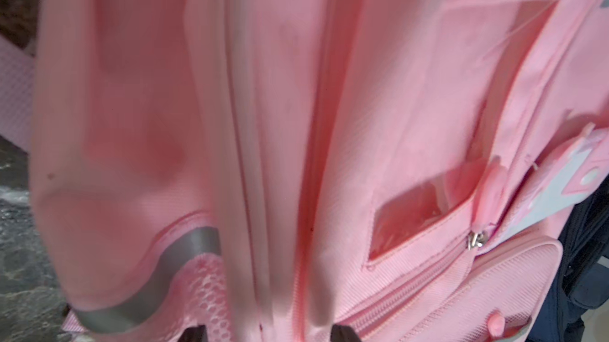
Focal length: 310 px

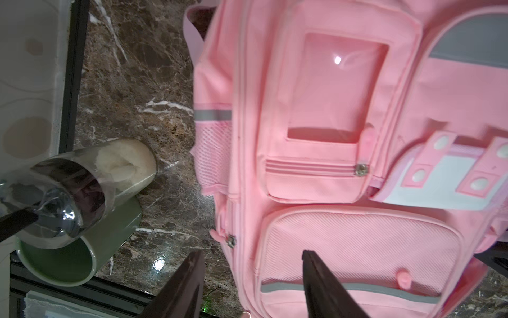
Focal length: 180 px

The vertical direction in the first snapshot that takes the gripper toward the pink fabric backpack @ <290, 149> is up.
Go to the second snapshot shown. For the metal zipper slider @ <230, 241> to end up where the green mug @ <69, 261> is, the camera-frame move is 7.3 inches to the left, 1.2 inches down and 0.8 inches forward.
